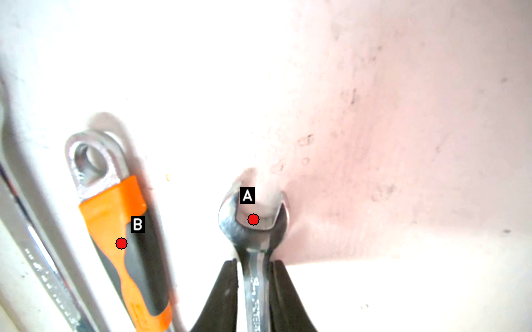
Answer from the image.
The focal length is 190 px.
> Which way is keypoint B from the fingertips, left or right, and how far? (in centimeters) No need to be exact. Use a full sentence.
The left-right offset of keypoint B with respect to the end effector is 7cm to the left.
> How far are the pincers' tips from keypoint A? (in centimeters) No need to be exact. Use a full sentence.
Distance from the claw tips to keypoint A is estimated at 3cm.
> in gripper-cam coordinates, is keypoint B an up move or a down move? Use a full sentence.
To point right at keypoint B, the image-frame shift for the gripper is up.
